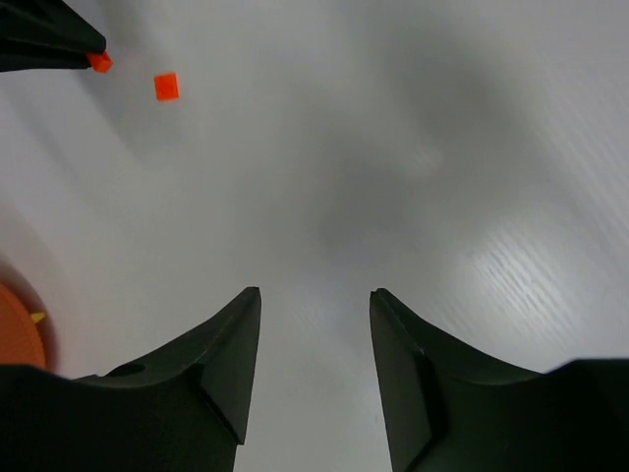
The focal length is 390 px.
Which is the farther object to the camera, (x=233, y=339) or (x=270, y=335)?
(x=270, y=335)

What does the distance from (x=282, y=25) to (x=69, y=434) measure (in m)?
0.24

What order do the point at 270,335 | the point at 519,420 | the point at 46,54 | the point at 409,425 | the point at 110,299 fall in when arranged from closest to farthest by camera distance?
the point at 519,420
the point at 409,425
the point at 46,54
the point at 270,335
the point at 110,299

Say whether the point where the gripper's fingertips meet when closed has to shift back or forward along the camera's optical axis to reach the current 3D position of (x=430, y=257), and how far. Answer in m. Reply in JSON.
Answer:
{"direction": "forward", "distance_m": 0.083}

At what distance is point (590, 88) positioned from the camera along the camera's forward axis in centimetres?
19.0

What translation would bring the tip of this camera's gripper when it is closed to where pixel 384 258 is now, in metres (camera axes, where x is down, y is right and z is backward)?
(-0.011, 0.042, -0.092)

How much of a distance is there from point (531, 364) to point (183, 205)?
0.819 feet

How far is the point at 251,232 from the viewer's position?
265mm

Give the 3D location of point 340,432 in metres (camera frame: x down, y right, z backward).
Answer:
(0.138, 0.014, -0.278)

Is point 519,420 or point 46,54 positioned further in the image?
point 46,54

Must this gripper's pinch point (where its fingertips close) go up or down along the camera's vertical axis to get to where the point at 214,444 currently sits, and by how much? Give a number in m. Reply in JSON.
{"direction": "down", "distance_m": 0.023}

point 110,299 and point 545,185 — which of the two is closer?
point 545,185

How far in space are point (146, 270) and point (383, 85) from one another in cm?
22.0

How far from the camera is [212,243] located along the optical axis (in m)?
0.28

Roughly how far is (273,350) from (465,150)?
18.5 centimetres

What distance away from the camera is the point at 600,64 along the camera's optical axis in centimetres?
18.7

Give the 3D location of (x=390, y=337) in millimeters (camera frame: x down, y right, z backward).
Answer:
(27, 19, -108)

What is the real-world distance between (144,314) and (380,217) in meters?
0.21

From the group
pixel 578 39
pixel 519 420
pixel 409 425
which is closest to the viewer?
pixel 519 420

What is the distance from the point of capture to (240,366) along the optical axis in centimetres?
10.9

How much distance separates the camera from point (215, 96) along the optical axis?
25.2 cm

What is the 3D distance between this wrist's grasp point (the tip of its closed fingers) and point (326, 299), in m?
0.11

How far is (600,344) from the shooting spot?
0.703 feet

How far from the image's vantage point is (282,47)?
9.14 inches

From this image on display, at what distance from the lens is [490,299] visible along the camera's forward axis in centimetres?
22.7

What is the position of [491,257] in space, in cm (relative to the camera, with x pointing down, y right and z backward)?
(0.9, 9.8, -22.2)

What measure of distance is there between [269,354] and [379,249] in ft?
0.38
